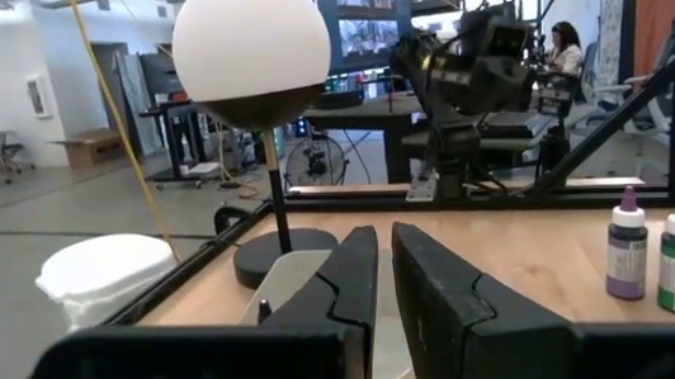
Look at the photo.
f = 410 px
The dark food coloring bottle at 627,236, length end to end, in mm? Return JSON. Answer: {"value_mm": 118}
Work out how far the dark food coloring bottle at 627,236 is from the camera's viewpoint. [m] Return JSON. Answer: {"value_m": 0.416}
